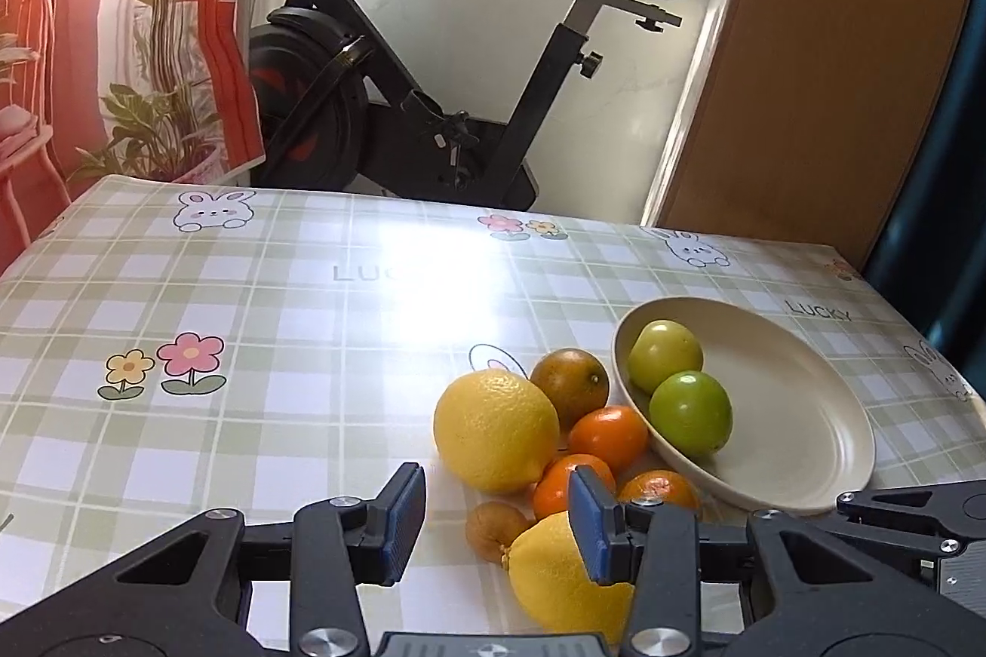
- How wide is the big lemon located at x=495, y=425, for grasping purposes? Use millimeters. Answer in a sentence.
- Width-wise, the big lemon located at x=495, y=425 comes in at 56 mm.
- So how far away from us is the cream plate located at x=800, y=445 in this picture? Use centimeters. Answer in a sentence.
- The distance between the lens and the cream plate located at x=800, y=445 is 32.3 cm.
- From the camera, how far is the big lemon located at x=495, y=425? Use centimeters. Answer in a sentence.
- Relative to the camera, the big lemon located at x=495, y=425 sits at a depth of 23.6 cm.
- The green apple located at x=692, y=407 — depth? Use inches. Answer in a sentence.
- The green apple located at x=692, y=407 lies at roughly 11.0 in from the camera.
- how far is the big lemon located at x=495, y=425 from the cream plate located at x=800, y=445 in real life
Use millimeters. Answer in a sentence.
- distance from the cream plate located at x=800, y=445 to the big lemon located at x=495, y=425 is roughly 219 mm
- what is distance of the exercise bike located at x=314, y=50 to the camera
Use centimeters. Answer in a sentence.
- Along the camera's viewing axis, the exercise bike located at x=314, y=50 is 102.3 cm out.
